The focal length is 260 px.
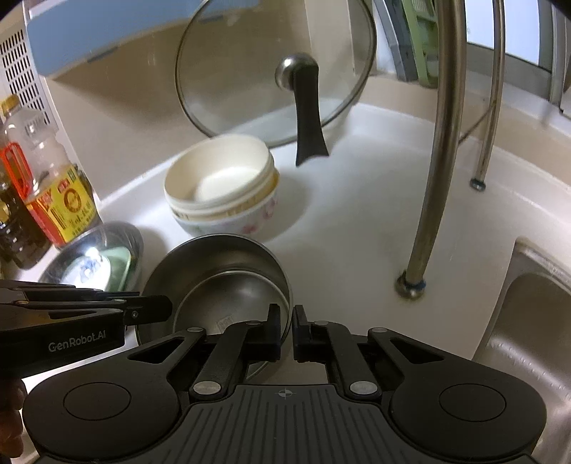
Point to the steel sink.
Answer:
[528,321]

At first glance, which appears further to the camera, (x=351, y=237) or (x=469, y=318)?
(x=351, y=237)

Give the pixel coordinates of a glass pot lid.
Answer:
(250, 71)

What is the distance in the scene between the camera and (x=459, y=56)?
0.291 ft

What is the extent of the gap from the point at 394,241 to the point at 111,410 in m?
0.288

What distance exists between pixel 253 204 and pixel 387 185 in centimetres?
21.0

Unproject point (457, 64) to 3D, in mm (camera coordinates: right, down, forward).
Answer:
(91, -96, 92)

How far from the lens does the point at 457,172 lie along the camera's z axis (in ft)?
1.162

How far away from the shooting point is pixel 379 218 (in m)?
0.305

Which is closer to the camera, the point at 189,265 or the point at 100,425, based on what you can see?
the point at 100,425

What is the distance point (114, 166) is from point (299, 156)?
0.952 feet

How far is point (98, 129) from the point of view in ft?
0.919

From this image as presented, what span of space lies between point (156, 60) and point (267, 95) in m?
0.219

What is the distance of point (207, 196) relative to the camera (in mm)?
320

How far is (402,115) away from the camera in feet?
1.307

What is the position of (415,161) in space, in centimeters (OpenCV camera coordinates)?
(21.8, -14.1, 38.7)

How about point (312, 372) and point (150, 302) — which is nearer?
point (150, 302)

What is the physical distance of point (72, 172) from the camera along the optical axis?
33.1 centimetres

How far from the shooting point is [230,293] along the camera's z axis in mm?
193

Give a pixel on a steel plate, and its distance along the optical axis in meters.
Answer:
(118, 232), 0.306 meters
